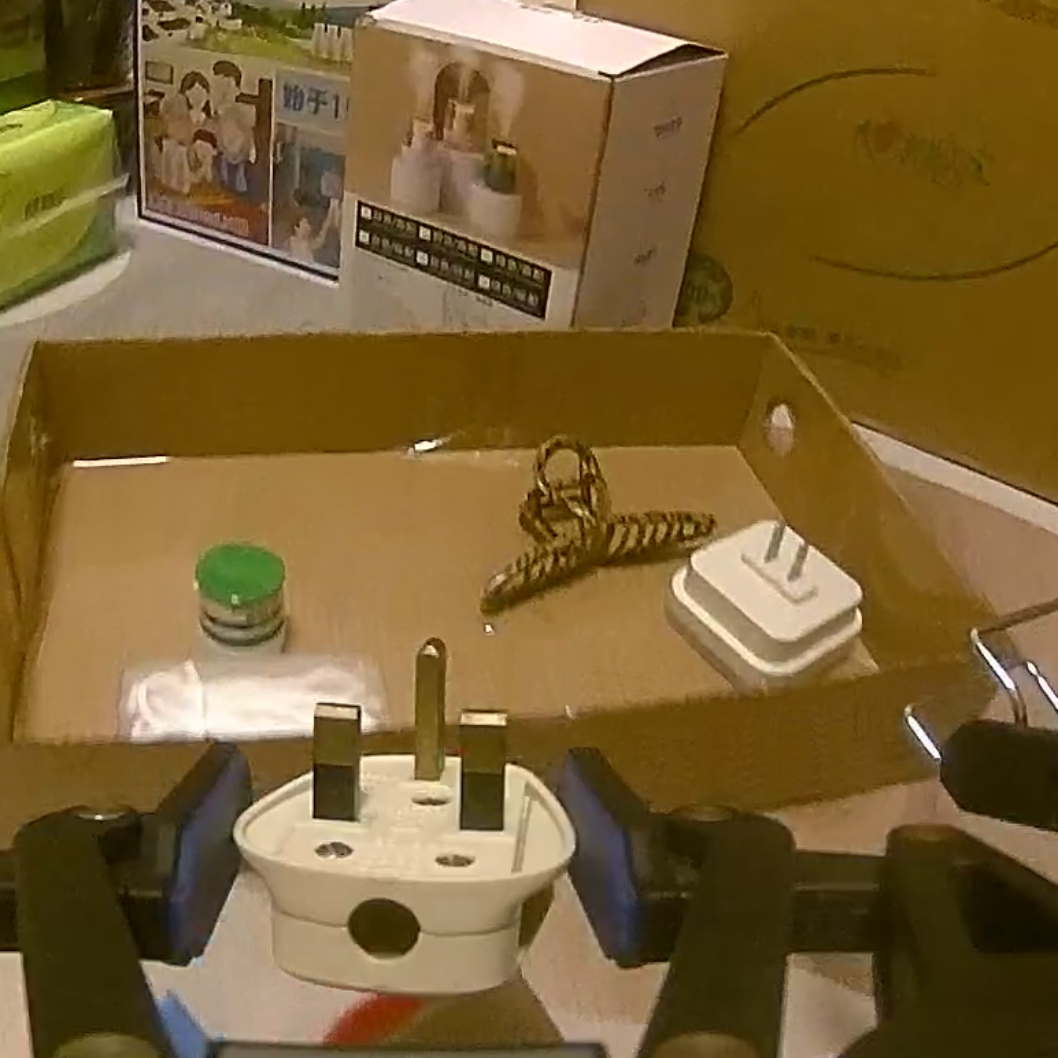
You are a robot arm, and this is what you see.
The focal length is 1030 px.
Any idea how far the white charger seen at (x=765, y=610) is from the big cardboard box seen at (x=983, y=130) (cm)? 26.8 cm
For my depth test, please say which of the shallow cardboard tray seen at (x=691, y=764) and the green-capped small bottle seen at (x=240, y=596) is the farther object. The green-capped small bottle
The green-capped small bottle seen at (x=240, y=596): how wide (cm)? 2.9 cm
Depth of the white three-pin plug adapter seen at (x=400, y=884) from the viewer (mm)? 118 mm
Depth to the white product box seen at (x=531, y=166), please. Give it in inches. 16.0 in
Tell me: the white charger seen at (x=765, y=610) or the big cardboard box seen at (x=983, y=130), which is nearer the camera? The white charger
